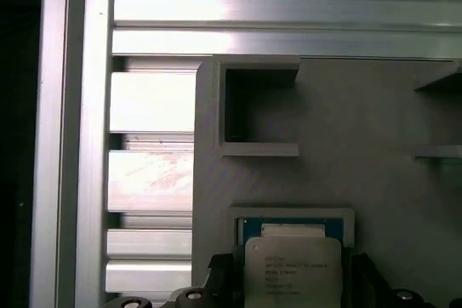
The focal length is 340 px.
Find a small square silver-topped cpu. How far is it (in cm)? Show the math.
Location: (292, 272)
Opposite edges: (244, 280), (342, 280)
Size in pixels = 342 − 244 = 98 px
True size ≈ 4.3 cm
Distance from the camera = focal length × true size ÷ size in pixels = 340 × 4.3 ÷ 98 = 14.9 cm
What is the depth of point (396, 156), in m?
0.166
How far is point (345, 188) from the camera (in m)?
0.165
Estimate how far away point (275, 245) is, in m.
0.147
